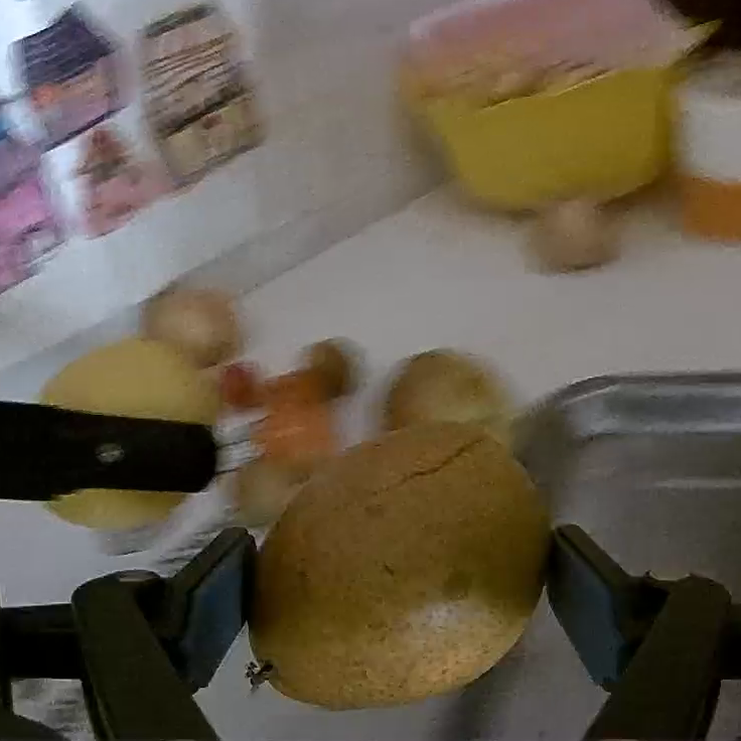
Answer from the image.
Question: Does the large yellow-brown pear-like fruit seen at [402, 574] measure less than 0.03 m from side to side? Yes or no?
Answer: no

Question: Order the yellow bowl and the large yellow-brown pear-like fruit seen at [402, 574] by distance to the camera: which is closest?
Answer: the large yellow-brown pear-like fruit

